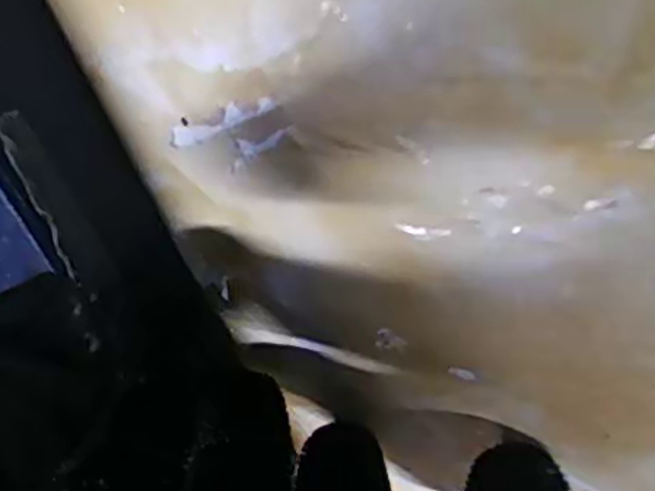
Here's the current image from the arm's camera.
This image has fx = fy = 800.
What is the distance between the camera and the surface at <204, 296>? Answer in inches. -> 6.0 inches.
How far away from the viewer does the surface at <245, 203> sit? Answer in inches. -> 5.5 inches.
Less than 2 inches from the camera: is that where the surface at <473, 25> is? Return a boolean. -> False
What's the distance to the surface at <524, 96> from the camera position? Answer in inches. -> 4.1 inches.
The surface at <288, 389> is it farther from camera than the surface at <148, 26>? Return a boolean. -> True
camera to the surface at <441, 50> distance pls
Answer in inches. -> 4.2 inches.
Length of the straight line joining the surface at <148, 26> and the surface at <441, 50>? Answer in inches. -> 1.8 inches.
